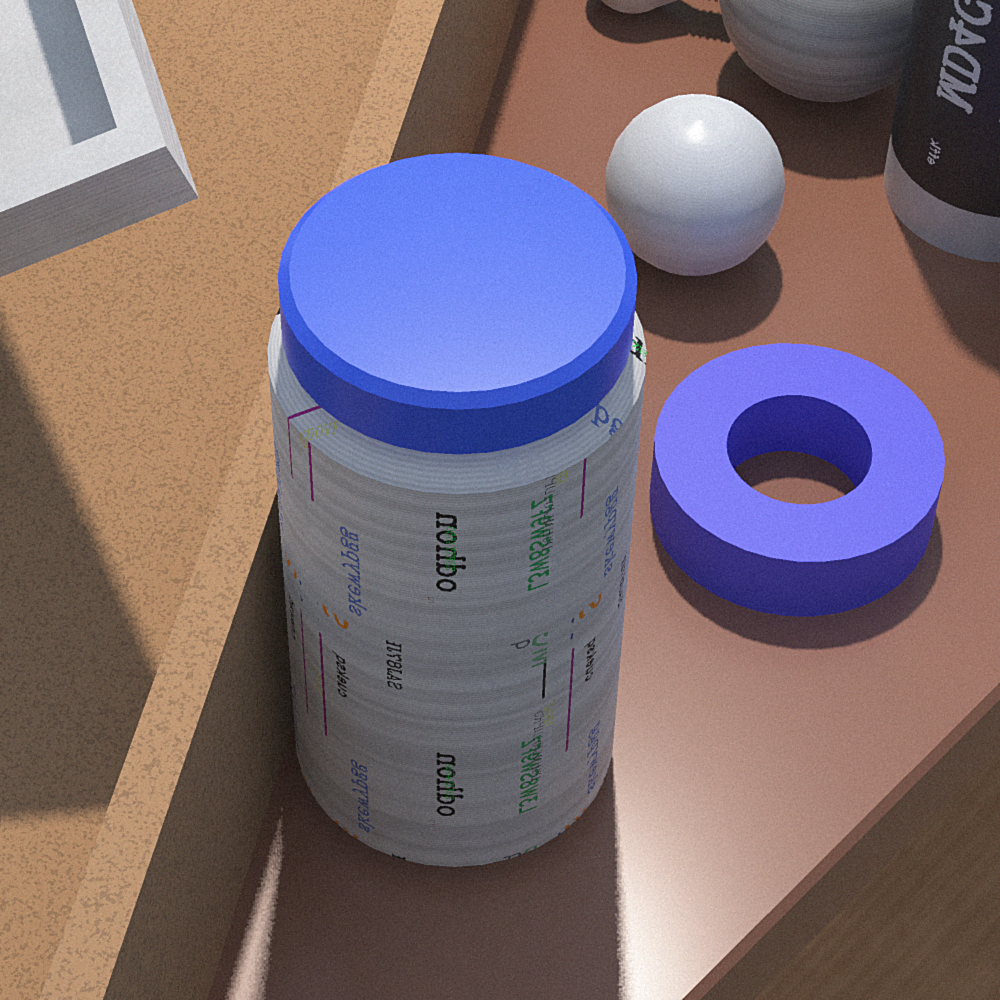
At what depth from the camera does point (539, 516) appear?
1.467 ft

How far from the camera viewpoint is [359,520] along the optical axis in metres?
0.449

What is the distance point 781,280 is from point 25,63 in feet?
0.675

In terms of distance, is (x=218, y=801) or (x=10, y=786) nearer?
(x=218, y=801)

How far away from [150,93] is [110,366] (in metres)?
0.134

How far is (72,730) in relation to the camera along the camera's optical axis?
54.8 cm

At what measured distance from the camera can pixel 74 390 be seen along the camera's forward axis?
0.609 m

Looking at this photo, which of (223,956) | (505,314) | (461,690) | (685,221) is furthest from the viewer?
(685,221)

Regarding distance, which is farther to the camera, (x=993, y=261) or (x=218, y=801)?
(x=993, y=261)

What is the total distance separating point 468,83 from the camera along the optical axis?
643 millimetres

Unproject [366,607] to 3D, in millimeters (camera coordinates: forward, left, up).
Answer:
(467, 24, -19)

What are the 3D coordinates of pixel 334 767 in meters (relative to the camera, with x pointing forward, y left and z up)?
(0.516, 0.032, -0.052)

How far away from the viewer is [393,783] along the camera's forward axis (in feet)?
1.661

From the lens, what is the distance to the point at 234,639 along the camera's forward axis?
1.579 feet

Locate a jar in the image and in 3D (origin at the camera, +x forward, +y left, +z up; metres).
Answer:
(456,500), at (0.439, 0.007, 0.000)

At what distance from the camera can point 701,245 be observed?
0.616 m

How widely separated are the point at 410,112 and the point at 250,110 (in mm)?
112

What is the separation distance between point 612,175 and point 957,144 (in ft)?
0.267
